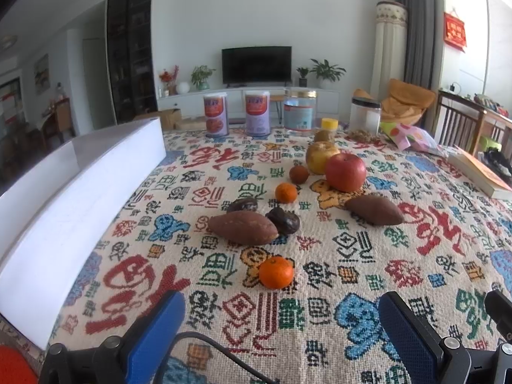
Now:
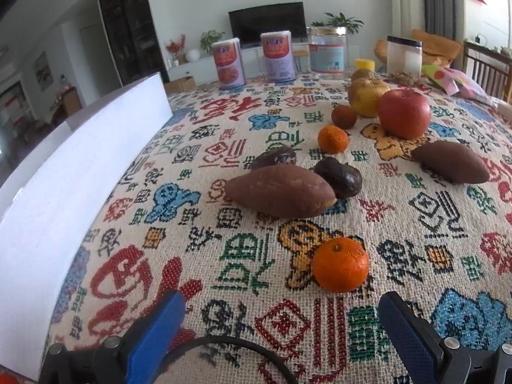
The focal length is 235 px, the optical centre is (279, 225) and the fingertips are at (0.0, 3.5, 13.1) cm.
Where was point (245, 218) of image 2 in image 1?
[220, 243]
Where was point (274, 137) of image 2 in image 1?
[245, 188]
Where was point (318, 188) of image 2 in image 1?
[266, 227]
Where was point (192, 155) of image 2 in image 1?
[183, 194]
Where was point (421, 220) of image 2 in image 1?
[338, 250]
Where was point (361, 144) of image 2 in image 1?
[307, 196]
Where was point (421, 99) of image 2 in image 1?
[358, 162]
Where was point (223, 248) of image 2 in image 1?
[204, 261]
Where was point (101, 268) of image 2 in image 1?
[113, 269]
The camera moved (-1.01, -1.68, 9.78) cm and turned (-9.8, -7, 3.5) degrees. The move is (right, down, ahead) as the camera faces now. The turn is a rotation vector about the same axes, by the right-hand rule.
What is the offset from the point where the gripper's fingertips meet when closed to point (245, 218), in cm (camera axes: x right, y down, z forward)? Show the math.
In image 1: (220, 243)
Lens distortion: too large to triangulate
Depth ≈ 18.8 cm
Right of the camera = (x - centre x) × depth / focal length = (245 - 279) × 18.8 / 235 = -2.7 cm
Down from the camera = (y - centre y) × depth / focal length = (218 - 225) × 18.8 / 235 = -0.6 cm
From the fingertips = (right, down, depth) - fingertips = (-2.7, -0.6, 18.8) - (0.0, 3.5, 13.1) = (-2.7, -4.1, 5.7) cm
Would closing now pinch that exact spot? no
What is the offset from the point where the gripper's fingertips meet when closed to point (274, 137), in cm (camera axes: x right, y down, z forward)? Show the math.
In image 1: (245, 188)
Lens distortion: too large to triangulate
Depth ≈ 27.1 cm
Right of the camera ≈ -0.6 cm
Down from the camera ≈ -10.6 cm
From the fingertips = (right, down, depth) - fingertips = (-0.6, -10.6, 27.1) - (0.0, 3.5, 13.1) = (-0.6, -14.1, 14.0) cm
Would closing now pinch that exact spot? no
